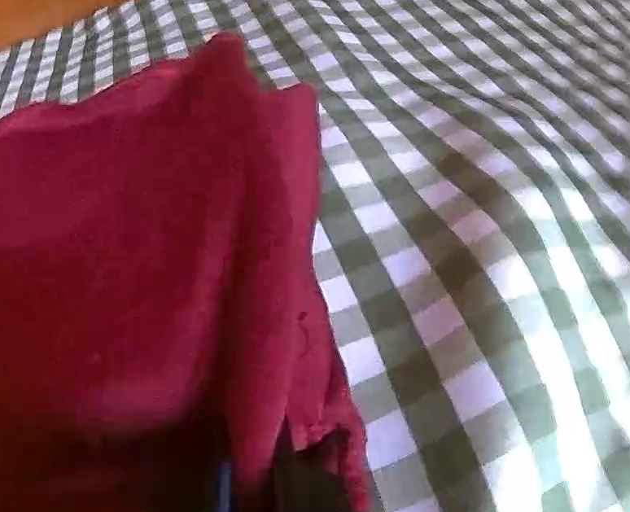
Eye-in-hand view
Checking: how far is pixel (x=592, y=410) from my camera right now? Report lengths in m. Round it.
0.13 m
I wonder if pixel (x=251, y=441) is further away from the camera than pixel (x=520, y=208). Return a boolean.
false
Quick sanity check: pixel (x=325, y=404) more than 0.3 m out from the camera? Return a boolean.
false
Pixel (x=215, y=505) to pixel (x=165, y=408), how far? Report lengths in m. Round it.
0.05 m
